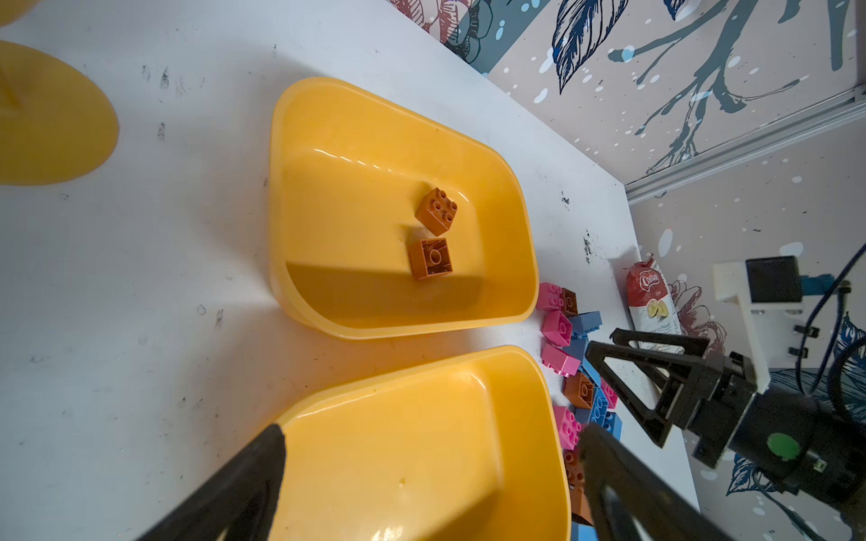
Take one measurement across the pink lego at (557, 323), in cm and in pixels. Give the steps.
Actual size: about 4.1 cm
Opposite edges: (554, 344), (559, 311)
Size in the image = sqrt((559 - 554)^2 + (344 - 311)^2) = 33 px
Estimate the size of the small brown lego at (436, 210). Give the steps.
Actual size: about 3.6 cm
Opposite edges: (423, 198), (451, 224)
Size in the image = sqrt((451 - 423)^2 + (224 - 198)^2) = 38 px
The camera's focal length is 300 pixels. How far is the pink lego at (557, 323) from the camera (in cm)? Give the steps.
Distance = focal length * actual size / size in the image = 300 * 4.1 / 33 = 37.3 cm
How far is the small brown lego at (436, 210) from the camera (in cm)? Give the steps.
Distance = focal length * actual size / size in the image = 300 * 3.6 / 38 = 28.4 cm
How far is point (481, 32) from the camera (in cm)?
42.6
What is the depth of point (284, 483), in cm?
18.5
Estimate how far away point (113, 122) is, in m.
0.18
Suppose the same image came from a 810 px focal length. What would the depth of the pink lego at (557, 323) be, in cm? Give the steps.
Distance = focal length * actual size / size in the image = 810 * 4.1 / 33 = 100.6 cm
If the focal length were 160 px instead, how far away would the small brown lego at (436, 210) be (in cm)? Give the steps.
Distance = focal length * actual size / size in the image = 160 * 3.6 / 38 = 15.2 cm
